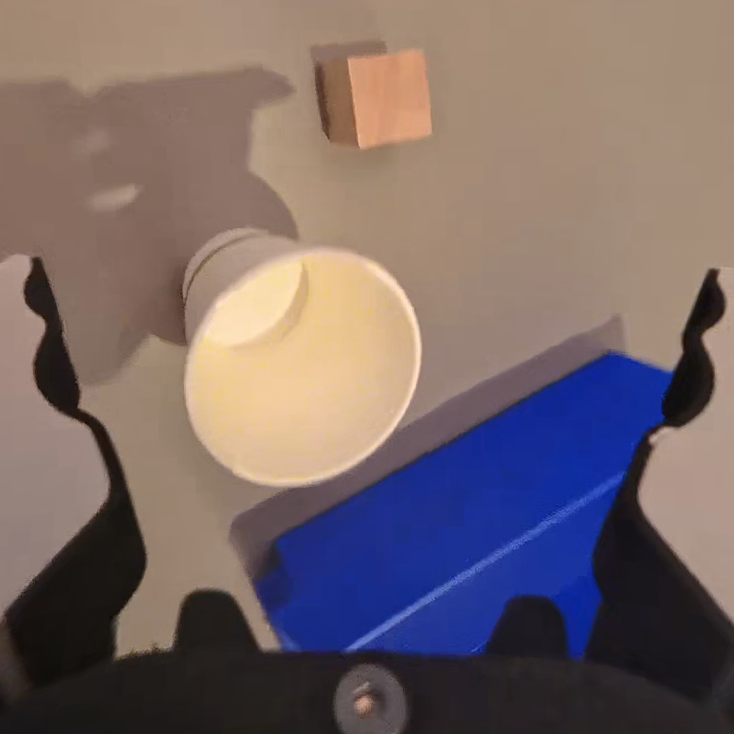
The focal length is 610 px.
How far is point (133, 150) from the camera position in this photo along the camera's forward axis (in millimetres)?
268

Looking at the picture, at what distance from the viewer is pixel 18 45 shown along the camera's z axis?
235 millimetres

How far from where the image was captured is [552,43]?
327 mm

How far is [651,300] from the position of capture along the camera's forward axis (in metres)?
0.439

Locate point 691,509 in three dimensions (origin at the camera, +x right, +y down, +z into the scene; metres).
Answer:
(0.037, 0.015, 0.072)

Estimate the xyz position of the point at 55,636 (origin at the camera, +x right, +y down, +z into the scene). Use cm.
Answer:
(-3.2, 2.6, 6.8)

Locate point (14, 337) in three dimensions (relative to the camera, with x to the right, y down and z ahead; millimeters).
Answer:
(-53, -6, 94)

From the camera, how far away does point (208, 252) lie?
0.289 metres

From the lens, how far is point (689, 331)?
0.375 ft

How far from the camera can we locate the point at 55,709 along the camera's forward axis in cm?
5.3

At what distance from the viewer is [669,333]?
1.508 feet

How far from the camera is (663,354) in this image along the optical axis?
18.39 inches
